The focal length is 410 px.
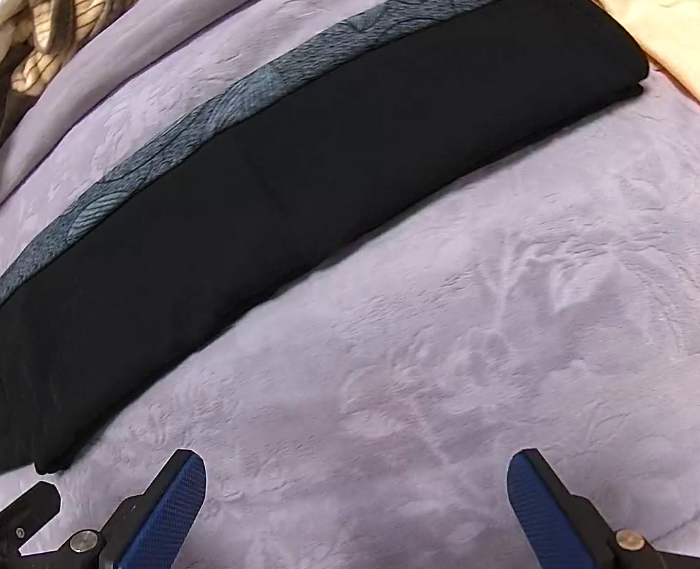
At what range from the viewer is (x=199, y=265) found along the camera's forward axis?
256mm

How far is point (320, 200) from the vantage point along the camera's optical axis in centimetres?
24.2

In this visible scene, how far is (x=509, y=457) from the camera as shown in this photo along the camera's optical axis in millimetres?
186

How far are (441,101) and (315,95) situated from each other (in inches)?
3.37

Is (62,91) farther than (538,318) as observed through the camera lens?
Yes

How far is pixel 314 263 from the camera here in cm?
23.9

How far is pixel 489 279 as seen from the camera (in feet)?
0.685

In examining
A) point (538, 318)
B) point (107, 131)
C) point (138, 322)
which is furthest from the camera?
point (107, 131)

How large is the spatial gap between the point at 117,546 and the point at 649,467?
234 millimetres

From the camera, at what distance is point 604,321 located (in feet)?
0.607

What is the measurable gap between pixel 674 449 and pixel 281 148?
0.297m

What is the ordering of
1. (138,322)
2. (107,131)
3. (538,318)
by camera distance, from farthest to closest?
(107,131) > (138,322) > (538,318)

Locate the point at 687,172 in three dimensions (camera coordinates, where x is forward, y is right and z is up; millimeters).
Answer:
(184, 202, 77)

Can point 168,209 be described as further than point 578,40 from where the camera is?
Yes

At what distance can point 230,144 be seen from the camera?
0.903 feet

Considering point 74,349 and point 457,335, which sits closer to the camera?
point 457,335

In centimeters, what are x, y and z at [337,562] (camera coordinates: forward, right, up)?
(19.4, -0.8, -15.4)

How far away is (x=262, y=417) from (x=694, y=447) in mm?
250

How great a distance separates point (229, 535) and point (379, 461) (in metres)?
0.113

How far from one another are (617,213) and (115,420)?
1.170 feet

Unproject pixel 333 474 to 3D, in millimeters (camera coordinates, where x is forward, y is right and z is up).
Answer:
(209, -10, -103)

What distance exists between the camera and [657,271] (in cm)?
17.9

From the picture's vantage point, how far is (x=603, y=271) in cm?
19.0
